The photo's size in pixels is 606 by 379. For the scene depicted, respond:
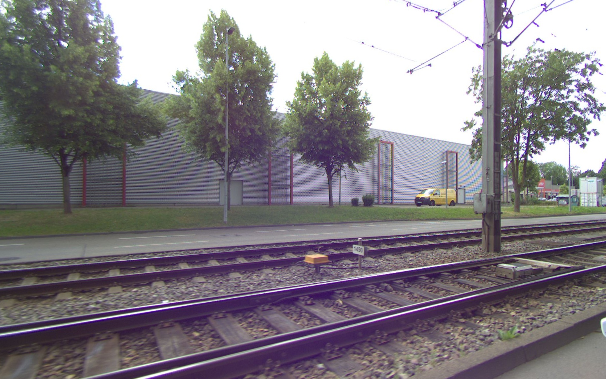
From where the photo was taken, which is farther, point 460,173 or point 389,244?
point 460,173

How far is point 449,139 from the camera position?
49.4m

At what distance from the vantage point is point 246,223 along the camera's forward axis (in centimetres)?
1925

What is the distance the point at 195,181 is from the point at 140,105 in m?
10.2

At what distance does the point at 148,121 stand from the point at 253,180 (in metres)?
13.1

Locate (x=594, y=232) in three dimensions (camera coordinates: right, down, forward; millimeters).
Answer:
(10700, 1506, 11985)

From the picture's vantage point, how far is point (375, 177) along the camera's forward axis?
4007cm

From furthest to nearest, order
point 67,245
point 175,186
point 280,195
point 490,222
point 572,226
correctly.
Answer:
point 280,195 > point 175,186 > point 572,226 > point 67,245 > point 490,222

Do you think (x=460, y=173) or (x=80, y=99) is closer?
(x=80, y=99)

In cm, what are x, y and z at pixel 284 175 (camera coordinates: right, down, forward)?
(-187, -140, 3313)

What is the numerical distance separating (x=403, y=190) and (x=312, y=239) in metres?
36.3

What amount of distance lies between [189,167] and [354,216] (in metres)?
14.6

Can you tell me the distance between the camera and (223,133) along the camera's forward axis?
63.6 ft

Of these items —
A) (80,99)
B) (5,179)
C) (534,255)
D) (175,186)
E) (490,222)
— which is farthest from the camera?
(175,186)

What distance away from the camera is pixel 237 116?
66.1ft

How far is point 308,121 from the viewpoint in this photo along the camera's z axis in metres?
26.6

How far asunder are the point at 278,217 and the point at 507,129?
71.8 feet

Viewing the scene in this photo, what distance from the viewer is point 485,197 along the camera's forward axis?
857cm

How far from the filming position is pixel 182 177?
2758 centimetres

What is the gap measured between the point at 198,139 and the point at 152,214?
16.2 ft

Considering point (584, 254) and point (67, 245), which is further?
point (67, 245)

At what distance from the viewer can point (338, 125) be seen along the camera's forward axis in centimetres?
2562

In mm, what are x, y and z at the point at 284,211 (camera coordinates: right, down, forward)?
(-1309, 1498, 22990)
